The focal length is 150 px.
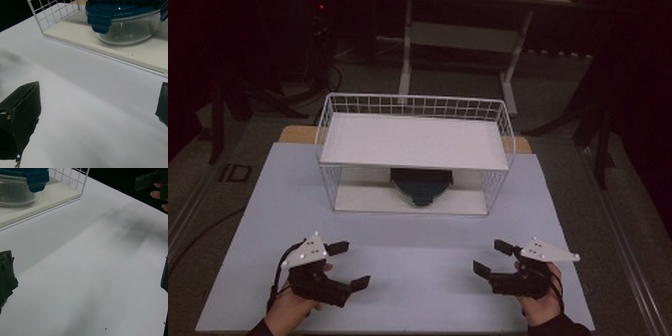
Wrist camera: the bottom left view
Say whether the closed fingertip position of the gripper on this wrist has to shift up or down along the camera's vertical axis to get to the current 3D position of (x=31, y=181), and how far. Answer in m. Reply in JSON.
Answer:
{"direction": "up", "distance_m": 0.119}

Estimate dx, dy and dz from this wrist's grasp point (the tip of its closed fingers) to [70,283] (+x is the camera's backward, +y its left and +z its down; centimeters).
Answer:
(-9.0, 2.0, 3.5)

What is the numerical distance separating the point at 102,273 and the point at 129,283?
44mm

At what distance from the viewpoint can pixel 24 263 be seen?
0.206m

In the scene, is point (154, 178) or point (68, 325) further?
point (154, 178)

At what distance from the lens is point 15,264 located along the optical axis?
201 millimetres

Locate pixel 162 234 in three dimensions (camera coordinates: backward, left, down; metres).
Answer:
(-0.395, -0.197, -0.043)

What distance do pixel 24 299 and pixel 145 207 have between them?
48.2 centimetres

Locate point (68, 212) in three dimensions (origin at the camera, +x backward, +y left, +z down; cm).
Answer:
(-34.3, 3.6, -9.0)

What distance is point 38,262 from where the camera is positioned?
21.5 centimetres

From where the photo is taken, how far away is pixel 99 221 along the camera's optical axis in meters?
0.354

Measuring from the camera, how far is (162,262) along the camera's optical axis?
0.305 metres

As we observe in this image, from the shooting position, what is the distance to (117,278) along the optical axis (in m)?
0.236

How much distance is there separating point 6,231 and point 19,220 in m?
0.033

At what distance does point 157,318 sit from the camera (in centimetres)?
20.6

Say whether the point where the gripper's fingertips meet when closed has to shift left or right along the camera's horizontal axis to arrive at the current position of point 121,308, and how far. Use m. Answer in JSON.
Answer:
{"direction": "right", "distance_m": 0.047}

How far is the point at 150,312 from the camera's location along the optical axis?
0.684ft

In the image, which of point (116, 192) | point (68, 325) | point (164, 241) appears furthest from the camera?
point (116, 192)

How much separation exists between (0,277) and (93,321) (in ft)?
0.436

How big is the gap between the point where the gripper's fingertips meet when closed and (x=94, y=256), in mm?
146

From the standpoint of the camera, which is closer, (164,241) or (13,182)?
(13,182)

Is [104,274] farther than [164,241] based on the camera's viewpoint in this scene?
No

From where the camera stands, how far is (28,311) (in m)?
0.161

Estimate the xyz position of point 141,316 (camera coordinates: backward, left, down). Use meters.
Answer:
(-0.200, -0.074, 0.083)

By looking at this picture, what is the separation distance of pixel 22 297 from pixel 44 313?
0.106 ft

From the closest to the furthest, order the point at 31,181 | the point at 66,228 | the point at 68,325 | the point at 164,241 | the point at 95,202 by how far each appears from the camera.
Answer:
the point at 68,325 → the point at 31,181 → the point at 66,228 → the point at 164,241 → the point at 95,202

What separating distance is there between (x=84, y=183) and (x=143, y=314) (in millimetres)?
328
